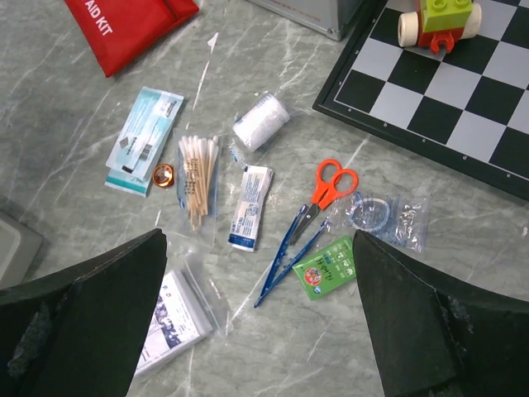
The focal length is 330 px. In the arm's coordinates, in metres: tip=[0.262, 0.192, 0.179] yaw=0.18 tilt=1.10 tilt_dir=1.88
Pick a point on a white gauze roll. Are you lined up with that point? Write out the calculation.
White gauze roll: at (260, 121)
Going straight down, the gripper lands at: (311, 251)
Error right in the image: about -0.042 m
Error up in the image: about 0.122 m
Image right, in the arm's axes = (cos(yaw), sin(yaw)) = (cos(0.18), sin(0.18)) = (0.984, 0.179)
Image up, in the arm's axes = (-sin(yaw), cos(yaw)) = (-0.179, 0.984)
Move = error right * image right + error up * image up = -0.042 * (0.984, 0.179) + 0.122 * (-0.179, 0.984) = (-0.063, 0.113) m
New position = tip + move = (0.262, 0.192) + (-0.063, 0.113) = (0.199, 0.305) m
Distance to move = sqrt((-0.063)^2 + 0.113^2) = 0.129 m
Lined up (within 0.02 m)? 0.129 >= 0.02, so no
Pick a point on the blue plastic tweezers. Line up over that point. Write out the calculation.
Blue plastic tweezers: at (285, 270)
Going straight down, the gripper lands at: (311, 251)
Error right in the image: about -0.024 m
Error up in the image: about -0.016 m
Image right, in the arm's axes = (cos(yaw), sin(yaw)) = (cos(0.18), sin(0.18)) = (0.984, 0.179)
Image up, in the arm's axes = (-sin(yaw), cos(yaw)) = (-0.179, 0.984)
Move = error right * image right + error up * image up = -0.024 * (0.984, 0.179) + (-0.016) * (-0.179, 0.984) = (-0.021, -0.020) m
New position = tip + move = (0.262, 0.192) + (-0.021, -0.020) = (0.241, 0.172) m
Distance to move = sqrt((-0.021)^2 + (-0.020)^2) = 0.029 m
Lined up before moving (within 0.02 m)? 0.029 >= 0.02, so no
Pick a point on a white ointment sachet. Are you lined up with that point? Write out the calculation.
White ointment sachet: at (250, 207)
Going straight down, the gripper lands at: (311, 251)
Error right in the image: about -0.057 m
Error up in the image: about 0.044 m
Image right, in the arm's axes = (cos(yaw), sin(yaw)) = (cos(0.18), sin(0.18)) = (0.984, 0.179)
Image up, in the arm's axes = (-sin(yaw), cos(yaw)) = (-0.179, 0.984)
Move = error right * image right + error up * image up = -0.057 * (0.984, 0.179) + 0.044 * (-0.179, 0.984) = (-0.064, 0.033) m
New position = tip + move = (0.262, 0.192) + (-0.064, 0.033) = (0.198, 0.225) m
Distance to move = sqrt((-0.064)^2 + 0.033^2) = 0.072 m
Lined up (within 0.02 m)? 0.072 >= 0.02, so no
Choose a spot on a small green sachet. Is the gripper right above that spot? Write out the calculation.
Small green sachet: at (326, 270)
Going straight down, the gripper lands at: (311, 251)
Error right in the image: about 0.015 m
Error up in the image: about -0.016 m
Image right, in the arm's axes = (cos(yaw), sin(yaw)) = (cos(0.18), sin(0.18)) = (0.984, 0.179)
Image up, in the arm's axes = (-sin(yaw), cos(yaw)) = (-0.179, 0.984)
Move = error right * image right + error up * image up = 0.015 * (0.984, 0.179) + (-0.016) * (-0.179, 0.984) = (0.018, -0.013) m
New position = tip + move = (0.262, 0.192) + (0.018, -0.013) = (0.280, 0.179) m
Distance to move = sqrt(0.018^2 + (-0.013)^2) = 0.022 m
Lined up (within 0.02 m)? 0.022 >= 0.02, so no
